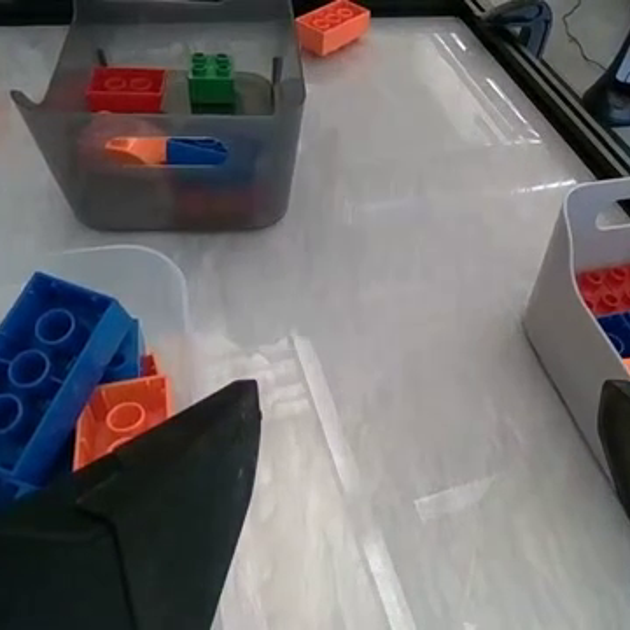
[request] If the photo were rotated 360 degrees, which side would the red block at (128,88) end up on, left or right?
[reply] left
[request] If this photo were rotated 180 degrees, which would then sit nearer the bottom edge, the red block at (128,88) or the blue block at (11,413)?
[reply] the red block
[request] Suppose the image is mirrored top-to-bottom; is the red block at (128,88) then positioned higher in it than the blue block at (11,413)?
[reply] no
[request] Which edge of the image, right or left, is the blue block at (11,413) closer to than the gripper is?
[reply] left
